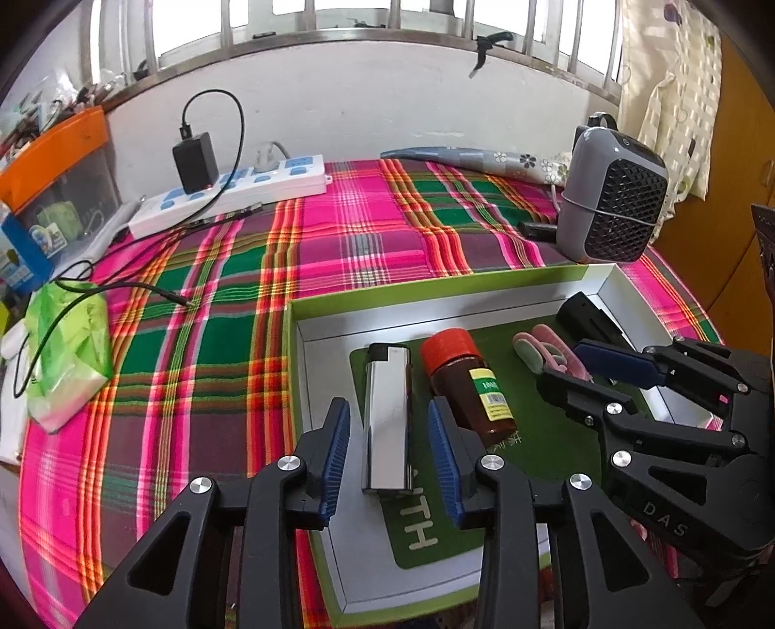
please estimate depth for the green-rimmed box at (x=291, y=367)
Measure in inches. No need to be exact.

It's 5 in away.

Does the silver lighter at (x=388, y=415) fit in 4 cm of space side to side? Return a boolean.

True

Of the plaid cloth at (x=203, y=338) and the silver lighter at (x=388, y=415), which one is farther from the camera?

Farther: the plaid cloth

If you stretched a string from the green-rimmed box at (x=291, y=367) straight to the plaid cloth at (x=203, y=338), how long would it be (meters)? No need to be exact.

Best guess: 0.09 m.

